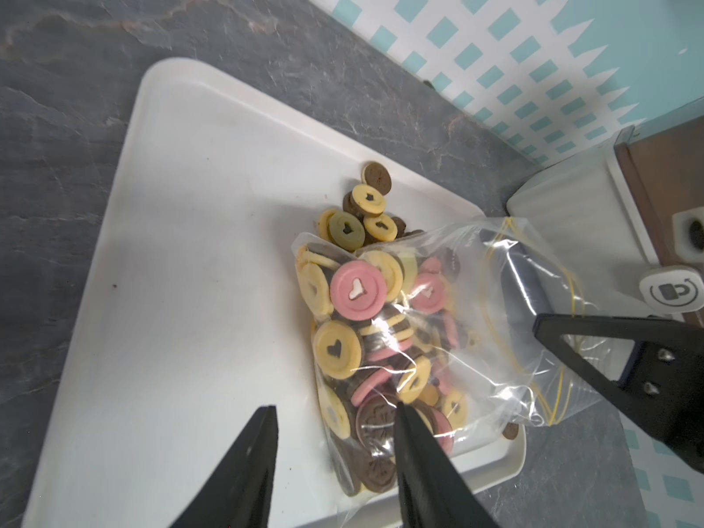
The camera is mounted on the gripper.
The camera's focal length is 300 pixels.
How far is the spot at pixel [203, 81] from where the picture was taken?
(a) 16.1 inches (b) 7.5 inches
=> (b) 7.5 inches
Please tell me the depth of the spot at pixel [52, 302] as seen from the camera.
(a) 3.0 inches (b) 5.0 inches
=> (b) 5.0 inches
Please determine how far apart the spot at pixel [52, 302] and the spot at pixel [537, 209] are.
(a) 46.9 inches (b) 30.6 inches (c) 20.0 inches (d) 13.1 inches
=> (c) 20.0 inches
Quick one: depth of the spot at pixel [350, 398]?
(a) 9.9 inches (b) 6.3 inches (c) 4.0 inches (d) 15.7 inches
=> (b) 6.3 inches
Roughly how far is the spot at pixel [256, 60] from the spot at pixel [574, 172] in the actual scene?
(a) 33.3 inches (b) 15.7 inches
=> (b) 15.7 inches
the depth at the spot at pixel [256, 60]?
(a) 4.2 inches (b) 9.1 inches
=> (b) 9.1 inches
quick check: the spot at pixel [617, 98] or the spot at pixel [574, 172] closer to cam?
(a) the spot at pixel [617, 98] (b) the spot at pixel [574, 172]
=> (b) the spot at pixel [574, 172]
